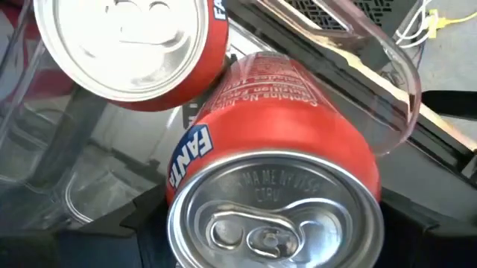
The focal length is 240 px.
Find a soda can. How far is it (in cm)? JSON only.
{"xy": [273, 184], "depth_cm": 6.4}
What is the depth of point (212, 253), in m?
0.07
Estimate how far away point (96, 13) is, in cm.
7.6
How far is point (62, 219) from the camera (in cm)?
22.9
